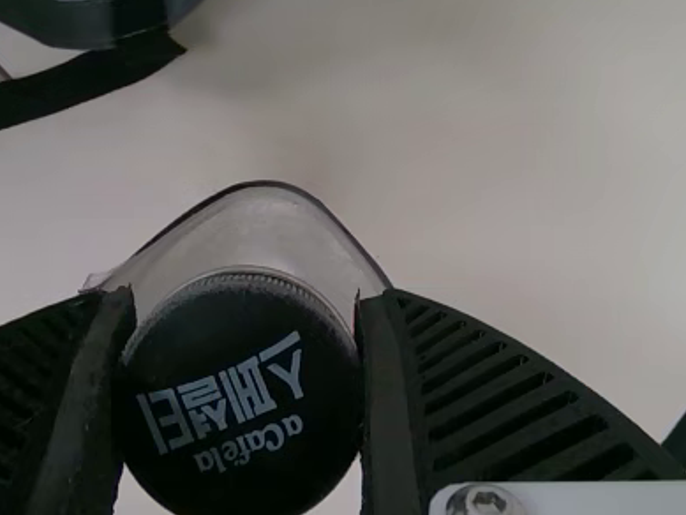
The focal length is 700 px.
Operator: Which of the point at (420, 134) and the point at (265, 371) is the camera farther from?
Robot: the point at (420, 134)
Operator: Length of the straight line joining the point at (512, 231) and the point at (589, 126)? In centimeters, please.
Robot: 7.8 cm
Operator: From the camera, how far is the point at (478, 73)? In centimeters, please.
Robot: 39.5 cm
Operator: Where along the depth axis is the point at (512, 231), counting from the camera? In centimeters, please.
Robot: 38.2 cm
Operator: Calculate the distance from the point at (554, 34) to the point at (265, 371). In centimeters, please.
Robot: 36.2 cm
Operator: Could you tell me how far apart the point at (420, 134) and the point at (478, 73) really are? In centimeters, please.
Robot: 5.1 cm
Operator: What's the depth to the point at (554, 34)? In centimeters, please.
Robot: 40.6 cm
